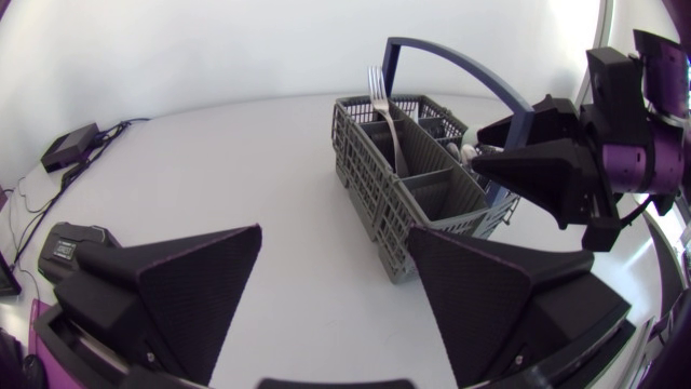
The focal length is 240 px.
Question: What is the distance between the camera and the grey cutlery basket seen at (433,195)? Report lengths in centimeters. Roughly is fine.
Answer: Around 24cm.

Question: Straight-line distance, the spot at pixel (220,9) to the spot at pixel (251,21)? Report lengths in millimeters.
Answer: Around 82mm.

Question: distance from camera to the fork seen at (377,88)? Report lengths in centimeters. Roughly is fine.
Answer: Around 31cm.

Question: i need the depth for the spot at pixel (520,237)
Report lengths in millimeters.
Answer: Around 289mm.

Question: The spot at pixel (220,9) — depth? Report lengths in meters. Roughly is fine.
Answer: Around 0.42m.

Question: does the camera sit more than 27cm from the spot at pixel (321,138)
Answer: Yep.

